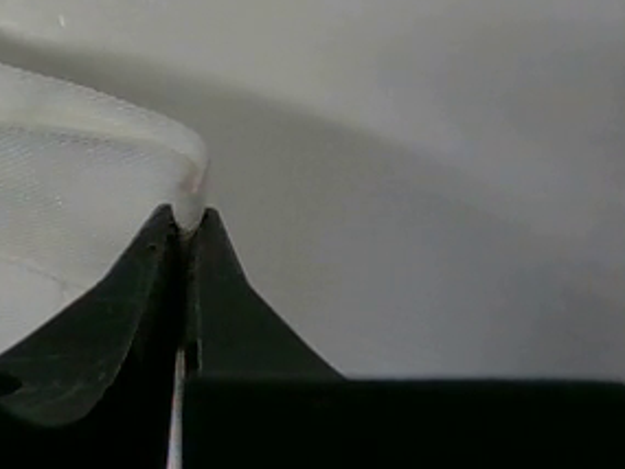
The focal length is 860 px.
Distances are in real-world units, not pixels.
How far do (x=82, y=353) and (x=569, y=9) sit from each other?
0.239m

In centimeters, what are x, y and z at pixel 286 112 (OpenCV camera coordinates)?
(-0.9, -3.9, 27.6)

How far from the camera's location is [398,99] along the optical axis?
0.917 feet

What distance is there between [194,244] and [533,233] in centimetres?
19.1

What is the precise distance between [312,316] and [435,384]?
0.254m

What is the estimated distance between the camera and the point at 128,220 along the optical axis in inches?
9.38

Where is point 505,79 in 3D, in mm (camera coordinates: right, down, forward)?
(62, -50, 283)

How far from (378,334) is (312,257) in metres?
0.034

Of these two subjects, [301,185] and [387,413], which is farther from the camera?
[301,185]

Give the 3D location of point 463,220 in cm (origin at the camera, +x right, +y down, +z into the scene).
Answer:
(4.8, -0.5, 28.9)

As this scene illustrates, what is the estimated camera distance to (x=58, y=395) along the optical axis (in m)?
0.073

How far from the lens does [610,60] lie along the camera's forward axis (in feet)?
0.939

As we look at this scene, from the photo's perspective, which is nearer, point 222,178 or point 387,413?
point 387,413

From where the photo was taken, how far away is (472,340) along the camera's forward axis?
0.297 meters

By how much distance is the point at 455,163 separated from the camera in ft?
0.937

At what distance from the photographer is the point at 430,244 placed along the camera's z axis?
289 millimetres

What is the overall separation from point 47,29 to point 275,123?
79 millimetres

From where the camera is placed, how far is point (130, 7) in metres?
0.263

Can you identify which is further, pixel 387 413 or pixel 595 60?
pixel 595 60

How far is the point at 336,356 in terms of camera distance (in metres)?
0.292
